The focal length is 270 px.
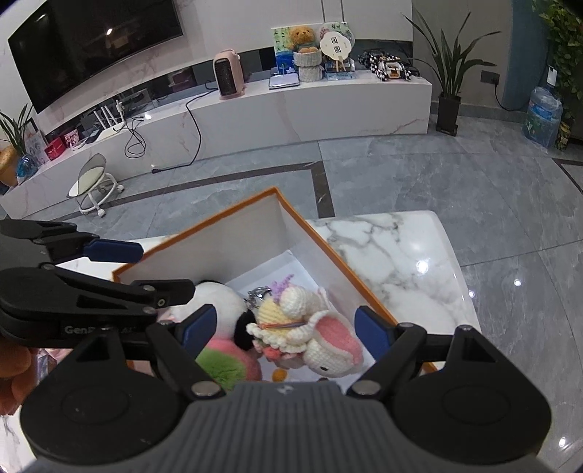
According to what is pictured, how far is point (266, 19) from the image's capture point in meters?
1.020

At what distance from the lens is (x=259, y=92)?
45.14 inches

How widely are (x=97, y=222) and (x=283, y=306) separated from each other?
1.442 metres

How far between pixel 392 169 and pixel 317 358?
3.489 feet

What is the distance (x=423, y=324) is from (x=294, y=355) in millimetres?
158

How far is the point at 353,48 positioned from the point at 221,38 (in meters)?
0.708

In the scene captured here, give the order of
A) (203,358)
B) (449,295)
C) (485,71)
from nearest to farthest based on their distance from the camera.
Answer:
(203,358)
(449,295)
(485,71)

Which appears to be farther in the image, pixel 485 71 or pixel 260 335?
pixel 485 71

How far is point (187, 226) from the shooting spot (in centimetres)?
106.5

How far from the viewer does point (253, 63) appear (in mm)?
1261

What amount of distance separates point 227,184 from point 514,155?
5.195 ft

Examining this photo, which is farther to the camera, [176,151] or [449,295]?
[176,151]

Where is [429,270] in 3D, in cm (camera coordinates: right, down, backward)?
(18.9, 3.3, -32.7)

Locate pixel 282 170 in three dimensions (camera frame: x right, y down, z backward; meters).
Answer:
(-0.021, -0.336, -1.198)

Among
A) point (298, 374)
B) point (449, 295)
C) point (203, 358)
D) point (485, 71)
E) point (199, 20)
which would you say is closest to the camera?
point (203, 358)

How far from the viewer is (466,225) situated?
846 mm

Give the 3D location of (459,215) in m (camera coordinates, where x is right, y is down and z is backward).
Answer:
(0.652, -0.115, -0.881)

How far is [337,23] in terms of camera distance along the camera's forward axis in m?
1.014

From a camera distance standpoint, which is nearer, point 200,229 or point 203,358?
point 203,358

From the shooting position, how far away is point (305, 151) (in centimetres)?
127.3

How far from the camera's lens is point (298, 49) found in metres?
1.079

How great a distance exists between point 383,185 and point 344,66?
65.2 cm

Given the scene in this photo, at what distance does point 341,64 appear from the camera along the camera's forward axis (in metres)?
1.113
